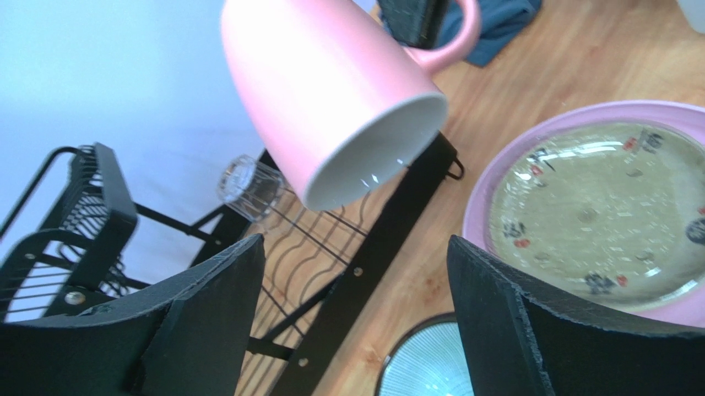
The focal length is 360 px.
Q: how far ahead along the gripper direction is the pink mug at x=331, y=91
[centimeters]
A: I'd say 3.9 centimeters.
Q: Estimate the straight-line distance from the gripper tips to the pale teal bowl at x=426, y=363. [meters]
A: It measures 0.145 meters.
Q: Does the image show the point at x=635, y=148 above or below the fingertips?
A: The point at x=635, y=148 appears above the fingertips in the image.
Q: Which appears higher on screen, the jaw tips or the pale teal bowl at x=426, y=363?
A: In the image, the jaw tips appear higher than the pale teal bowl at x=426, y=363.
